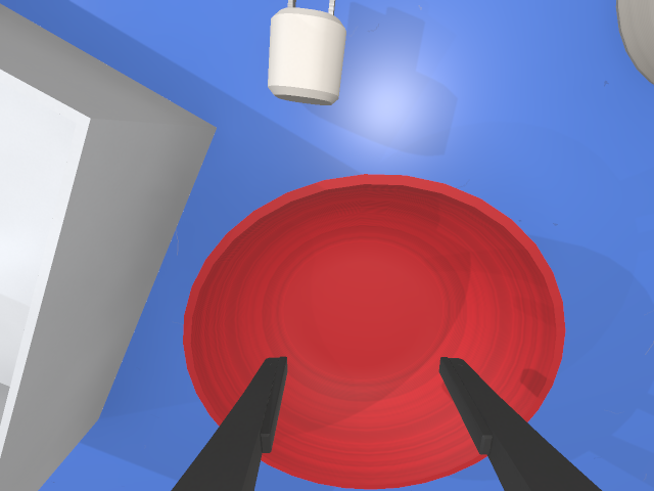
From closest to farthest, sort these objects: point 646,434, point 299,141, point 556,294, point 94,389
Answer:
point 556,294, point 299,141, point 94,389, point 646,434

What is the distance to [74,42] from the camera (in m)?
0.114

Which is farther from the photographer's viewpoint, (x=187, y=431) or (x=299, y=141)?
(x=187, y=431)

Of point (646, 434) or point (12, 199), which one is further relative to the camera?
point (646, 434)

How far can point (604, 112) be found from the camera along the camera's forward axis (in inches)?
4.54

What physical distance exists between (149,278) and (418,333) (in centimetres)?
12.8

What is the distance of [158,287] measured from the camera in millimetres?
148

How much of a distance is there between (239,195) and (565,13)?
0.137 m

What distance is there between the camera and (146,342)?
15.9 centimetres

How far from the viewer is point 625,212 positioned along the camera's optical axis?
0.419 ft

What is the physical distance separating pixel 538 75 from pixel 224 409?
0.180 meters

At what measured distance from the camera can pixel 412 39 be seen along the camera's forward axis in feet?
0.360

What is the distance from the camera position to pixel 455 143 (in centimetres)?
12.1

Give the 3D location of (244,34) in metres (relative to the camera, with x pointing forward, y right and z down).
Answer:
(0.111, -0.030, -0.077)

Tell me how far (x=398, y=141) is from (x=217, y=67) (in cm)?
7.5

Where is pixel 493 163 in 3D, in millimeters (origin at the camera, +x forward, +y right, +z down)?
(123, 67, -33)

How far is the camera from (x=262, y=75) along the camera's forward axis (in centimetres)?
11.5
